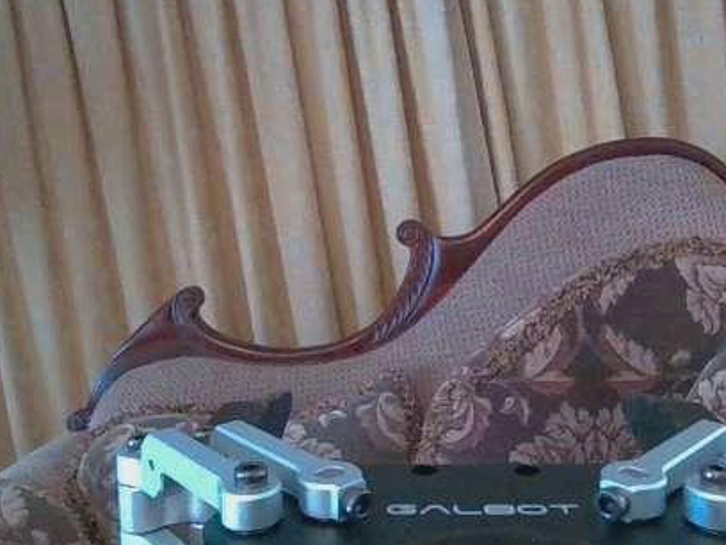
If you measured straight from the spot at <548, 273> to the sofa at <611, 328> with a ruler, what would you get? Answer in meters.
=> About 0.25 m apart.
If you measured straight from the spot at <104, 145> to the spot at <75, 75> with a ruler, what would you get? Answer in meters.
=> About 0.23 m apart.
If you measured straight from the spot at <687, 246> to the spot at <40, 335> with a ruler, what would you get? Answer in meters.
=> About 2.00 m apart.
If you measured straight from the spot at <479, 159> to the spot at <463, 187> with a ruler, what would you get? Answer in meters.
=> About 0.11 m apart.
how about the sofa at <611, 328>, is it farther than 0.8 m from the camera
=> Yes
